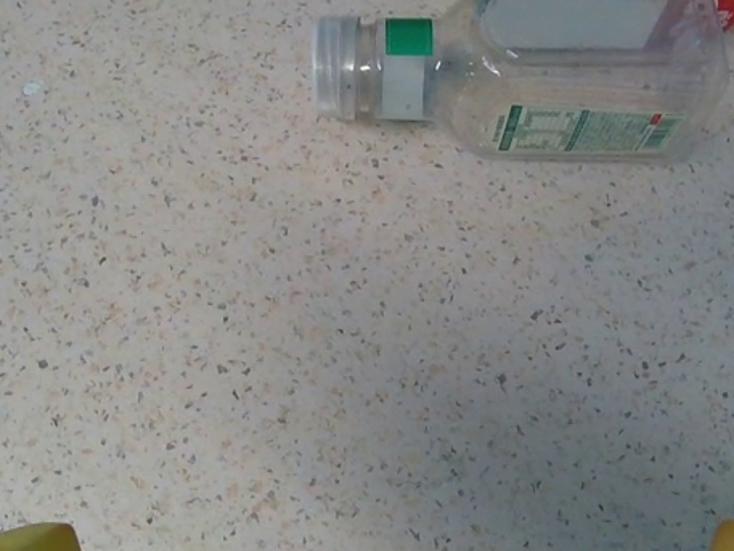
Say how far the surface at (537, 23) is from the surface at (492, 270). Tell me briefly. Roughly 3.9 inches.
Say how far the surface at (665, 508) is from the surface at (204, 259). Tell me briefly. Roughly 8.1 inches.
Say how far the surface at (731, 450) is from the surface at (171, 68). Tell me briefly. Roughly 11.7 inches.
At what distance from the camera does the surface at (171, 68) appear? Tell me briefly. It's 12.2 inches away.
